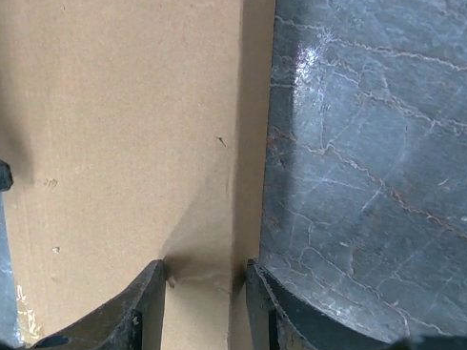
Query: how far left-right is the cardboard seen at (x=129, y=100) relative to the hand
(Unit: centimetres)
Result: About 2.7 centimetres to the left.
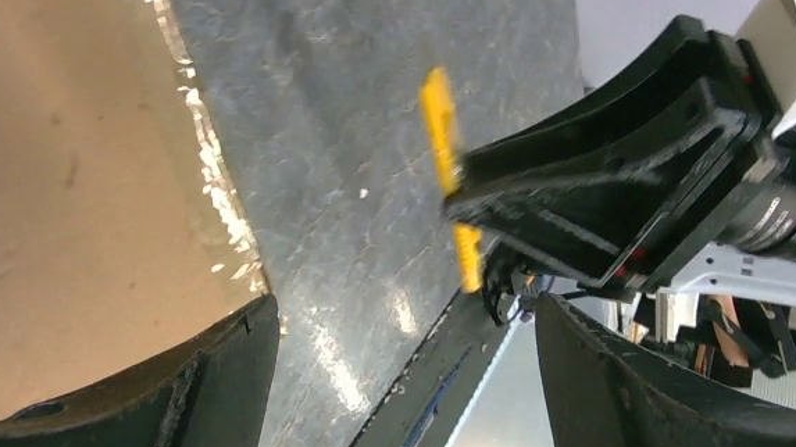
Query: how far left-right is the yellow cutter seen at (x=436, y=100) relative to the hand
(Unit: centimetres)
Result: About 1.3 centimetres to the right.
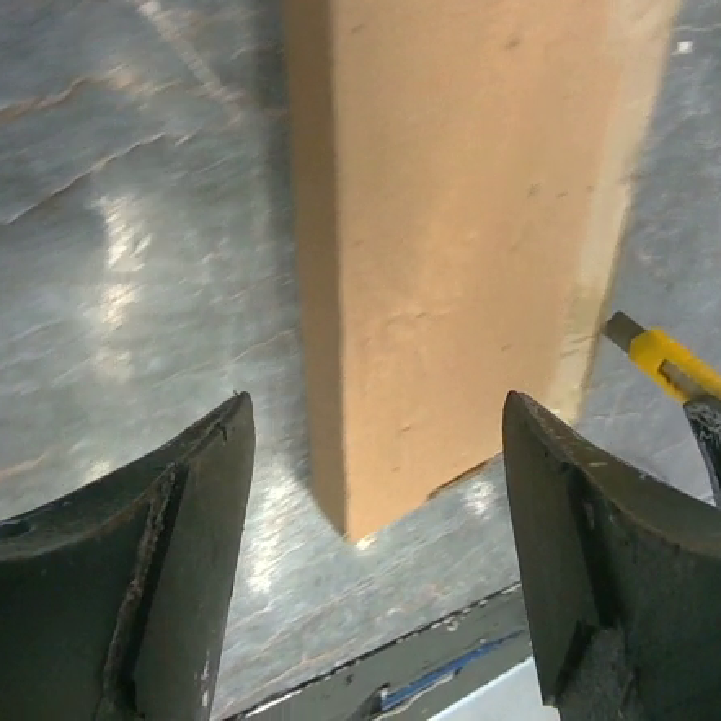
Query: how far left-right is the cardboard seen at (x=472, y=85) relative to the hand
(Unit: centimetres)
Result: About 2.6 centimetres to the right.
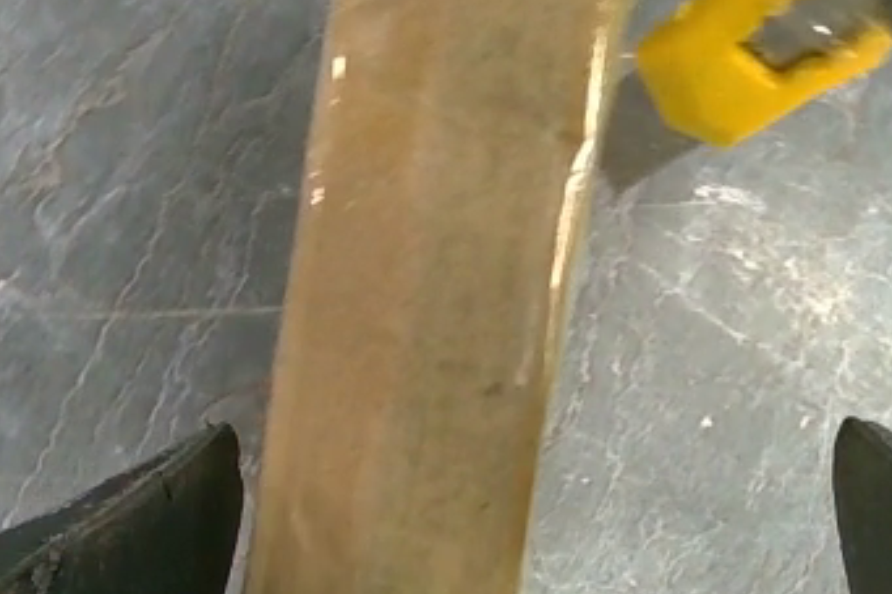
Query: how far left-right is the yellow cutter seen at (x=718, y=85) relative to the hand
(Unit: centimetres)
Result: About 2.5 centimetres to the right.
